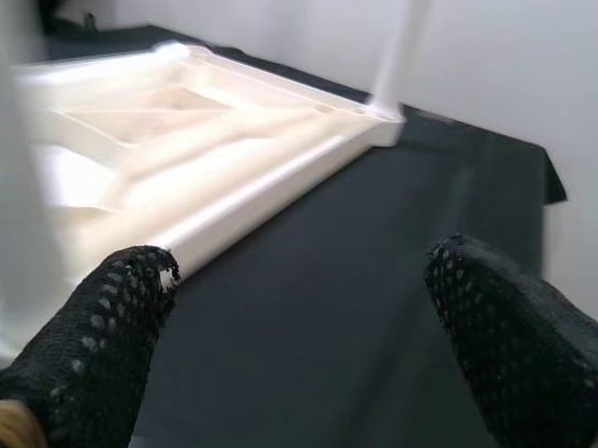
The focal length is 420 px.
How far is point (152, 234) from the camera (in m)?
0.288
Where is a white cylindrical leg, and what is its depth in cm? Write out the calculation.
Pixel: (399, 57)
Opposite edges: (384, 54), (413, 61)
Apparent size = √((413 - 384)² + (61 - 54)²) = 30 px
Physical size ≈ 3.9 cm
Distance = focal length · physical size / apparent size = 420 · 3.9 / 30 = 54.6 cm
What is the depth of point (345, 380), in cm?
25.2
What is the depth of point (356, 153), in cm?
50.2
